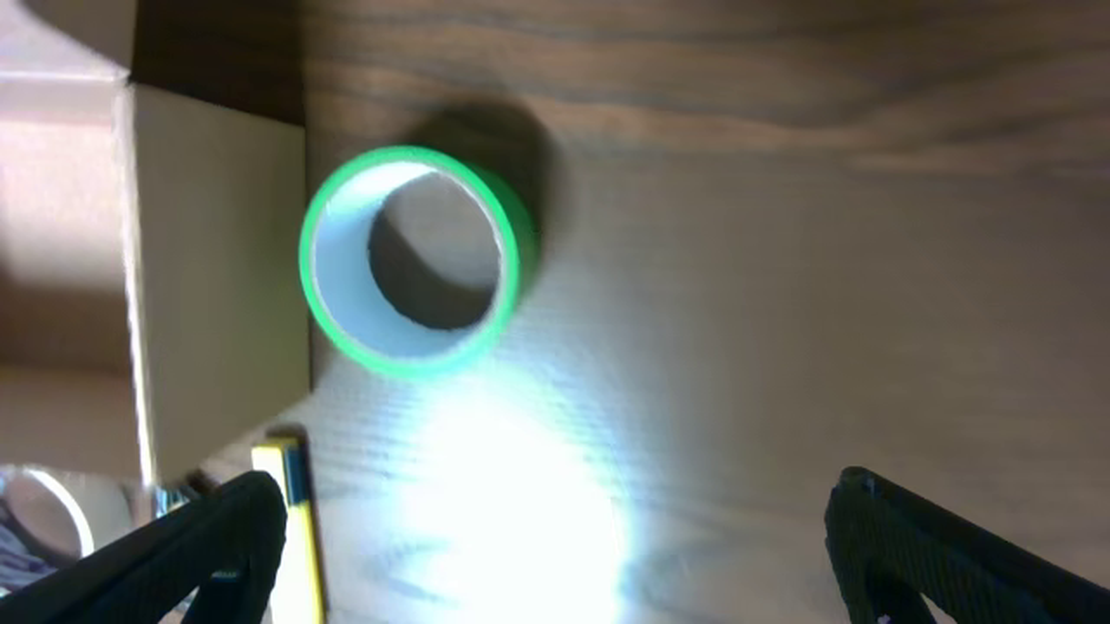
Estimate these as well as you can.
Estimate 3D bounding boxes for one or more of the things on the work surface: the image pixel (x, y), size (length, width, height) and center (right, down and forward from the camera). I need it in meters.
green tape roll: [344, 299]; [0.090, 0.089, 0.050]; [-0.055, -0.022, 0.243] m

